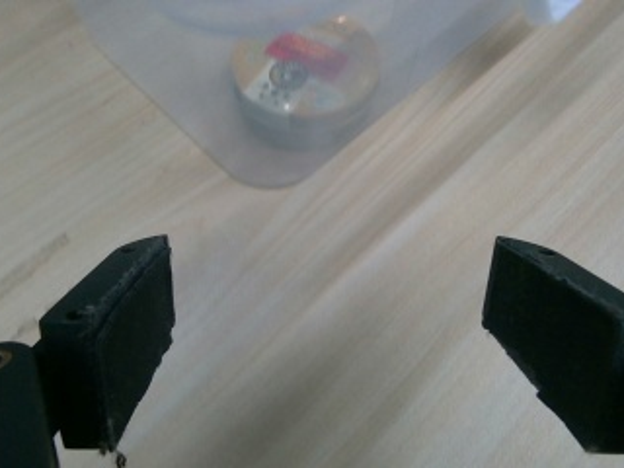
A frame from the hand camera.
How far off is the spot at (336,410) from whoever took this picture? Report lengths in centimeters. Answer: 15.9 cm.
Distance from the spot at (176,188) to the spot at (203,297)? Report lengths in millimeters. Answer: 56 mm.
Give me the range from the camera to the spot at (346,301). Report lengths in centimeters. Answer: 17.7 cm.
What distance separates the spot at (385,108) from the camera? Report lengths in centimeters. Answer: 21.9 cm.
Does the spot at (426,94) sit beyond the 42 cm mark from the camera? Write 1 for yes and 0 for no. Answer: 0
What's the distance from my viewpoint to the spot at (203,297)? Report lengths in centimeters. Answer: 17.7 cm.
